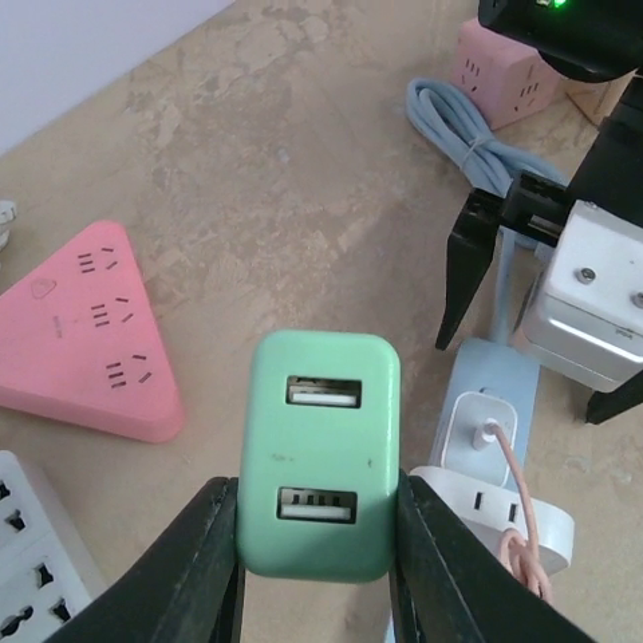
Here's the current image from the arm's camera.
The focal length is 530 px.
The mint-green USB charger plug is approximately 2.5 cm in width.
The longest side of the mint-green USB charger plug is approximately 3.9 cm.
For the white adapter near x=20, y=569 versus the pink triangular power strip, closer to the camera is the white adapter.
